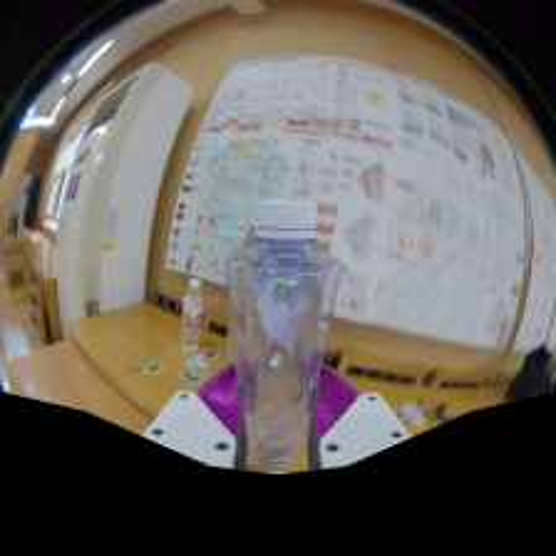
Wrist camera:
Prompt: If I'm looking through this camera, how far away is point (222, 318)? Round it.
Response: 81 centimeters

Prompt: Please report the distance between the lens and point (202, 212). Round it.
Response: 81 centimeters

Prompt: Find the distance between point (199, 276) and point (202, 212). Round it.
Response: 26 centimeters

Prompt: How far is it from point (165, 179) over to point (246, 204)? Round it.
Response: 47 centimeters

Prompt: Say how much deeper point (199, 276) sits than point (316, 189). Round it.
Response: 14 centimeters

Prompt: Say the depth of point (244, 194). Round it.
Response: 76 centimeters

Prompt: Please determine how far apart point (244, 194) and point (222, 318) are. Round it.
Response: 48 centimeters

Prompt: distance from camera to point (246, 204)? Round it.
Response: 76 centimeters

